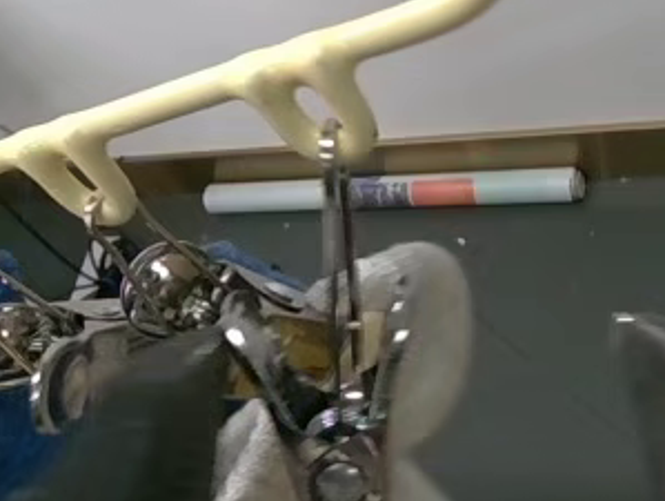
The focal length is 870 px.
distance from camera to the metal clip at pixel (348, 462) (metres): 0.109
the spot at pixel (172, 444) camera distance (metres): 0.080
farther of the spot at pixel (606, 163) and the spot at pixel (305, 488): spot at pixel (606, 163)
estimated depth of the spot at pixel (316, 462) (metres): 0.110
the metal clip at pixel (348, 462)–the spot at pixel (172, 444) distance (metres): 0.035
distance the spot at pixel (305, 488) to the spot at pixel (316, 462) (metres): 0.004
